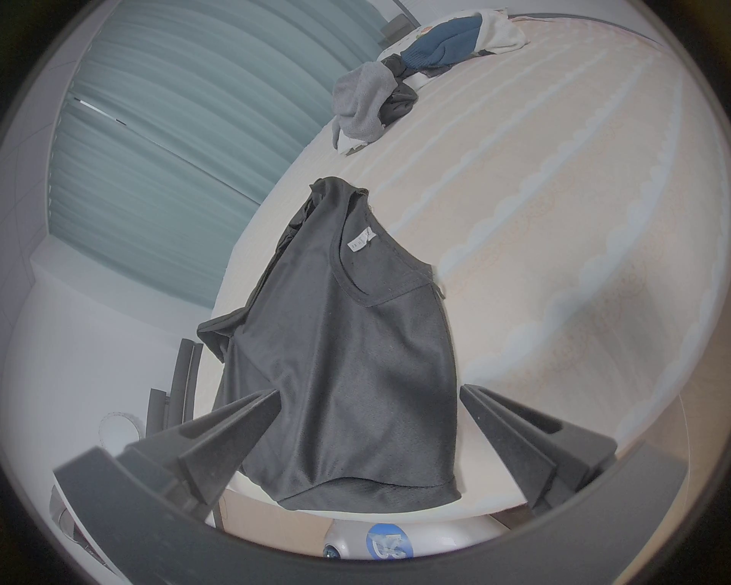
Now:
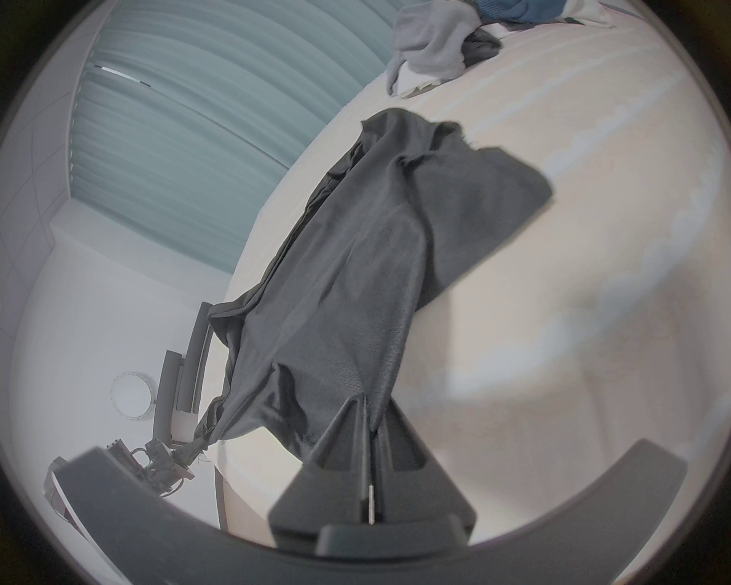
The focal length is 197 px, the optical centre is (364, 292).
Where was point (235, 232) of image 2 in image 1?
[211, 267]
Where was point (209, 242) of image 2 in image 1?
[186, 278]
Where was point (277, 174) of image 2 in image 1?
[249, 209]
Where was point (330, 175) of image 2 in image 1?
[291, 226]
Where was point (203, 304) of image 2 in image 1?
[184, 341]
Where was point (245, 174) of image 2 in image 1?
[219, 211]
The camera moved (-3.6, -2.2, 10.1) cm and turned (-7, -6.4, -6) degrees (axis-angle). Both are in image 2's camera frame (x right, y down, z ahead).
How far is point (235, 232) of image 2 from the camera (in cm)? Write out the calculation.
Match in image 1: (211, 267)
Lens distortion: too large to triangulate
Depth by eye ≈ 172.4 cm
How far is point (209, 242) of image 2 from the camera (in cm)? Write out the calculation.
Match in image 1: (186, 278)
Lens distortion: too large to triangulate
Depth by eye ≈ 175.2 cm
